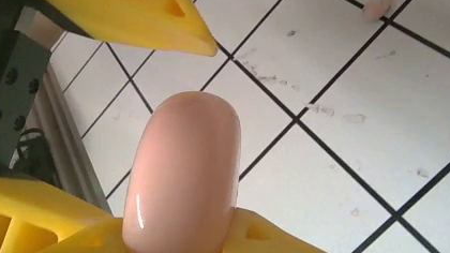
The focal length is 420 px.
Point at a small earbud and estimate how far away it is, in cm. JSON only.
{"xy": [377, 1], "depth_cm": 32.2}
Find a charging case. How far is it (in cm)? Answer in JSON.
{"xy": [181, 189], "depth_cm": 7.5}
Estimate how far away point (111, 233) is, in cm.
8.2
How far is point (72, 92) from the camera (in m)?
0.579
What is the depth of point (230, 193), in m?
0.079
